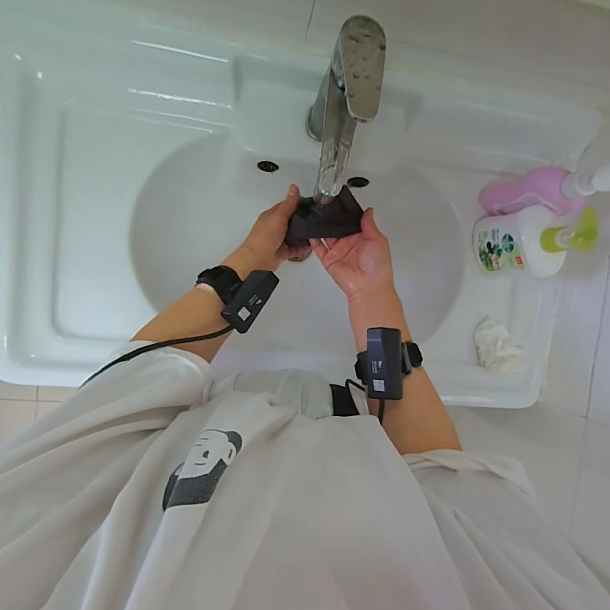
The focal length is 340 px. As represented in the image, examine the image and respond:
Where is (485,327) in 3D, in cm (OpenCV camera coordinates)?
(28.2, 3.6, 54.1)

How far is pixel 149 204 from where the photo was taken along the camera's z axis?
486mm

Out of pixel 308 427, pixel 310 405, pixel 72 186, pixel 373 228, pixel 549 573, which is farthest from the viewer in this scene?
pixel 72 186

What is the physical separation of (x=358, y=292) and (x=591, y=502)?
1.461ft

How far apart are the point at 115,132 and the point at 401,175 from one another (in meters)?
0.409

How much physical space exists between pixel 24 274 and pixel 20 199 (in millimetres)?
93

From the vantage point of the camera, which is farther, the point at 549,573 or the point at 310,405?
the point at 310,405

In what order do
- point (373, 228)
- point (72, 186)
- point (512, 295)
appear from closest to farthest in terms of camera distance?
point (373, 228) < point (72, 186) < point (512, 295)

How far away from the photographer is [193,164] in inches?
20.05

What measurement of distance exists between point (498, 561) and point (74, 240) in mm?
555

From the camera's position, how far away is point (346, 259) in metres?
0.432

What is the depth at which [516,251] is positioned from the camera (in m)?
0.452

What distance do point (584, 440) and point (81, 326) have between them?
722 millimetres

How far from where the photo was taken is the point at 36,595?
141 millimetres

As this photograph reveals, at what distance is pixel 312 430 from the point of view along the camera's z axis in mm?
296

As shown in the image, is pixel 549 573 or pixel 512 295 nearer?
pixel 549 573

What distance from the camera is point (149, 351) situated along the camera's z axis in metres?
0.306

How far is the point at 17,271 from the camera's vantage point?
43.9cm

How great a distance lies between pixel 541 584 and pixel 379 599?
0.331 feet

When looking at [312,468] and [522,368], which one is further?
[522,368]

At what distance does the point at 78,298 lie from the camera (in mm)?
473

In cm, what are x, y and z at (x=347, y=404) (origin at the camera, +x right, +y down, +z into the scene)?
(5.2, 12.0, 41.8)

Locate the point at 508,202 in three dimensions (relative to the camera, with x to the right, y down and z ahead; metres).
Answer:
(0.294, -0.148, 0.497)
